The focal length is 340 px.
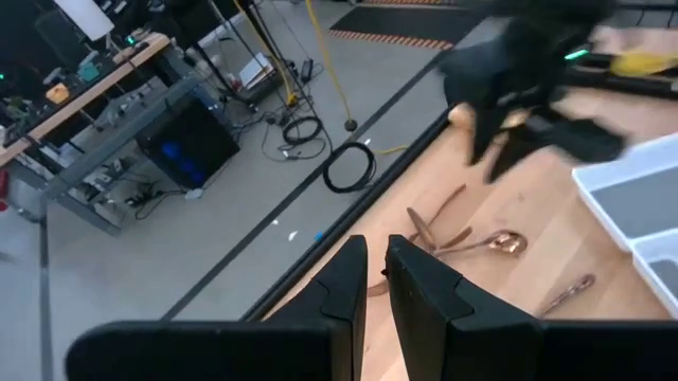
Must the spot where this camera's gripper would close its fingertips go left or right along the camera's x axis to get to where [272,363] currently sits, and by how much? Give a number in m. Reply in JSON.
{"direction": "left", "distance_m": 0.017}

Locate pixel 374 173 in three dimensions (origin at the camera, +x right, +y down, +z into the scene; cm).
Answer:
(17.8, -11.2, 186.6)

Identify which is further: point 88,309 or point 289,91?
point 289,91

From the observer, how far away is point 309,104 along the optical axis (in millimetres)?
2628

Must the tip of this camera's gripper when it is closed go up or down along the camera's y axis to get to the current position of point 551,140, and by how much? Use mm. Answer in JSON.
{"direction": "up", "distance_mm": 61}

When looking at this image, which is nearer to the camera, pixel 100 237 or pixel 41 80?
pixel 41 80

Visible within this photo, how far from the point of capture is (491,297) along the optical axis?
0.216 ft

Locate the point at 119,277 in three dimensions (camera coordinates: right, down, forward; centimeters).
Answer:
(-146.4, 55.4, 223.6)

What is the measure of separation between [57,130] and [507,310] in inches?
119.65

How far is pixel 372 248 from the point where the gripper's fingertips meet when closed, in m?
0.462

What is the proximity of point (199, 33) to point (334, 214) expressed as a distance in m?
1.887

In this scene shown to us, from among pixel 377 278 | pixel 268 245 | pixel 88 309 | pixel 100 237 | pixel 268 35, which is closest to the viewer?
pixel 377 278

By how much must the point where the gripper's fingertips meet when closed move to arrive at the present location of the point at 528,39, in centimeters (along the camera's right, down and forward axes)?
(13.4, -13.8, 15.3)

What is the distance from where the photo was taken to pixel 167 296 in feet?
6.364

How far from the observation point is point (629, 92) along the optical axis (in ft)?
1.843

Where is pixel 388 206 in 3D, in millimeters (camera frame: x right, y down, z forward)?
(82, 23, 606)

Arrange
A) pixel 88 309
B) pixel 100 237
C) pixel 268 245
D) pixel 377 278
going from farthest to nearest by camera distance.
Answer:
pixel 100 237, pixel 88 309, pixel 268 245, pixel 377 278

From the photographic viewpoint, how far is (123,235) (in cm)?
254.5

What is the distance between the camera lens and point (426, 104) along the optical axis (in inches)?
81.88

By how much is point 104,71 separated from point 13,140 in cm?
64.3

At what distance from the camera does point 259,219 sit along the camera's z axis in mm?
2041

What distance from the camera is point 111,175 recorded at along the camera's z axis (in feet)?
8.568

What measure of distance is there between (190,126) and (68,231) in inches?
66.49

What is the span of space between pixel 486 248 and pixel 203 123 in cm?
229.9

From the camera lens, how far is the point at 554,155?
0.543m

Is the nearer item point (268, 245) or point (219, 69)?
point (268, 245)

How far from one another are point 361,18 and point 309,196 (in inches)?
85.69
